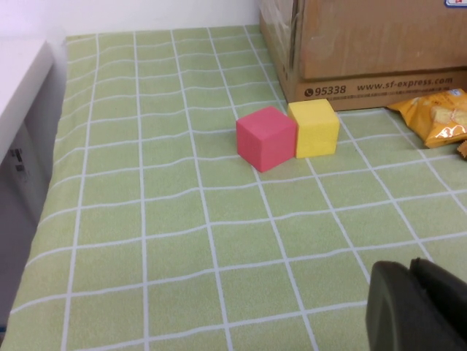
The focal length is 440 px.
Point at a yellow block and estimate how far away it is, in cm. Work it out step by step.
Location: (317, 120)
Edge pixels: (311, 100), (318, 155)
Apparent size = √((318 - 311)² + (155 - 100)²) = 55 px
True size ≈ 5.0 cm
Depth = focal length · true size / apparent size = 440 · 5.0 / 55 = 40.0 cm
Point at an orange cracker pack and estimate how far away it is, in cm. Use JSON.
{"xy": [436, 116], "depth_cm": 39.7}
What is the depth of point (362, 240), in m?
0.325
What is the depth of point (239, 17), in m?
0.622
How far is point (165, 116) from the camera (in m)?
0.455
